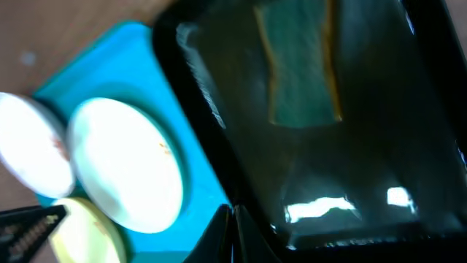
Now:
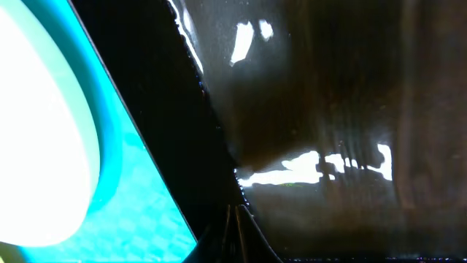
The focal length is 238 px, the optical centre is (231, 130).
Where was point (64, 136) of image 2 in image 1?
[168, 180]
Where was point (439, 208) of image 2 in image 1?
[327, 222]
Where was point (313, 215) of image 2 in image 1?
[276, 224]
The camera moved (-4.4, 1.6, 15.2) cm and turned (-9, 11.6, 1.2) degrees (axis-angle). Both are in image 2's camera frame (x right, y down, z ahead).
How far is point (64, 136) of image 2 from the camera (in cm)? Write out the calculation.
Same point in image 1: (168, 180)
Lens distortion: small
Corrected for the turn = (168, 180) rotated by (9, -11.6, -1.2) degrees = (115, 146)
Disparity in x = 115 − 64 = 51 px
Pixels from centre = 115 − 231 = -116 px
Depth = (focal length × move right − pixels from centre × move ahead) ÷ disparity = (238 × (-4.4) − (-116) × 15.2) ÷ 51 = (-1047.2 − (-1763.2)) ÷ 51 = 716 ÷ 51 = 14.0 cm
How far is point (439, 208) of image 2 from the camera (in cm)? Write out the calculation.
Same point in image 1: (327, 222)
Lens distortion: small
Corrected for the turn = (327, 222) rotated by (9, -11.6, -1.2) degrees = (273, 176)
Disparity in x = 273 − 439 = -166 px
Pixels from centre = 273 − 231 = 42 px
Depth = (focal length × move right − pixels from centre × move ahead) ÷ disparity = (238 × (-4.4) − 42 × 15.2) ÷ (-166) = (-1047.2 − 638.4) ÷ (-166) = -1685.6 ÷ (-166) = 10.2 cm
